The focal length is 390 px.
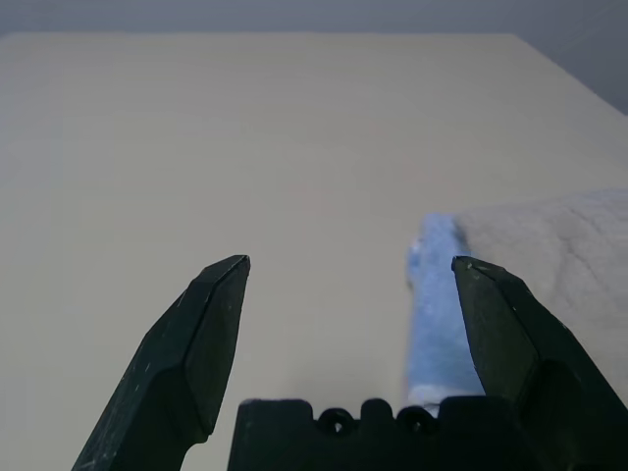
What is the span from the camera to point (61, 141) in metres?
0.472

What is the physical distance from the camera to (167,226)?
0.334m

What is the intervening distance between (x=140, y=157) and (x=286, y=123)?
18.3cm

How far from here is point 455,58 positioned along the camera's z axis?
72.2cm

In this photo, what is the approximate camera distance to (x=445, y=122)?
1.624 feet

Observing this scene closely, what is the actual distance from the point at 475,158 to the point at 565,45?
0.639m

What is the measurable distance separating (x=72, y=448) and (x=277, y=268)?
0.528 feet

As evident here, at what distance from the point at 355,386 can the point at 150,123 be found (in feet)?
1.447

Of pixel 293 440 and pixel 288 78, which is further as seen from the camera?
pixel 288 78

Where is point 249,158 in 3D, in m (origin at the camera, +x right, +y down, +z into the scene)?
(-0.064, -0.086, 0.427)

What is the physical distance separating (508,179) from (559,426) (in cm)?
36.3

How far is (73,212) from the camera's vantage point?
1.155ft

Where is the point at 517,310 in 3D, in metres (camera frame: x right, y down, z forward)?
(0.047, 0.017, 0.087)

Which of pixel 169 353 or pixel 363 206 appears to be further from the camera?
pixel 363 206

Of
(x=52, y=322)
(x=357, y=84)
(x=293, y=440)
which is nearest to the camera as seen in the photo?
(x=293, y=440)

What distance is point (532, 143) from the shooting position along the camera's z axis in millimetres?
447

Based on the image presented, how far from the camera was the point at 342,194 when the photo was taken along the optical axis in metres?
0.367

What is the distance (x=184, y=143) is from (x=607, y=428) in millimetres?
464

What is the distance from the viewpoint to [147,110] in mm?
545

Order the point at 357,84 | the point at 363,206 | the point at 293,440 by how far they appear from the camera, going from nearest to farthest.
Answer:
the point at 293,440 < the point at 363,206 < the point at 357,84

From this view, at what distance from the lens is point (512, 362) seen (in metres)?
0.084

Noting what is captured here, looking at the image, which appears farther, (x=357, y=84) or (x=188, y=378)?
(x=357, y=84)

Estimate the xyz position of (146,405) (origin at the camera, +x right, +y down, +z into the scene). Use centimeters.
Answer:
(-2.8, 2.9, 6.6)
